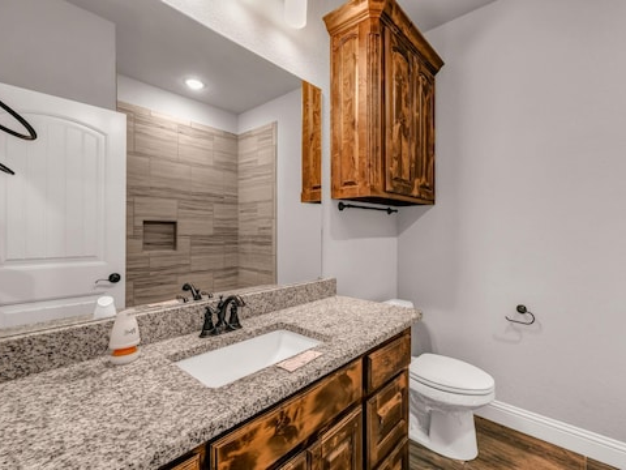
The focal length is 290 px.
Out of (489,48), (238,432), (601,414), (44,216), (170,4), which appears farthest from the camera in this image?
(489,48)

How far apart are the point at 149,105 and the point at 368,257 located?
1494 mm

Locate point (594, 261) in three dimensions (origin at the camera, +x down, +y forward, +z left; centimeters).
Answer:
(15, 148, -156)

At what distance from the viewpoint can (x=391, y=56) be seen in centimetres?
158

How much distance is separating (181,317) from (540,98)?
7.29 ft

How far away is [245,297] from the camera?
1306mm

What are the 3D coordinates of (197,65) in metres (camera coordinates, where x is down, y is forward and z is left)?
(-0.67, 1.22, 0.45)

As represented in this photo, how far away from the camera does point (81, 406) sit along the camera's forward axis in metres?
0.68

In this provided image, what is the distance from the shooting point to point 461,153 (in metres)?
1.97

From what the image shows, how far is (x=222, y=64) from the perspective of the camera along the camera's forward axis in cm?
128

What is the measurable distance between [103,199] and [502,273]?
2.09 meters

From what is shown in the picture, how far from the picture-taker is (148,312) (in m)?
1.06

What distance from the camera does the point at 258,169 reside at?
138 cm

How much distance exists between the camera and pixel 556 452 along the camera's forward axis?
1.53 m

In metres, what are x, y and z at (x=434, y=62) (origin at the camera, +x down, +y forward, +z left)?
(-1.18, 1.93, -0.85)

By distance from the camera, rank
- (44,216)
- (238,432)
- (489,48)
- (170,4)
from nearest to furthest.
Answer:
(238,432) < (44,216) < (170,4) < (489,48)

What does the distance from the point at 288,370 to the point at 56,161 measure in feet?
2.92

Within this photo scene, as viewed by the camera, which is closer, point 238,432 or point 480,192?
point 238,432

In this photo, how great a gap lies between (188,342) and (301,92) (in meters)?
1.30

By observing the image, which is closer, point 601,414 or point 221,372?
point 221,372

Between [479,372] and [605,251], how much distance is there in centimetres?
95

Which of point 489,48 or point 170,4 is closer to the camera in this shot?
point 170,4

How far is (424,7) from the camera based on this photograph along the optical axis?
6.23 feet
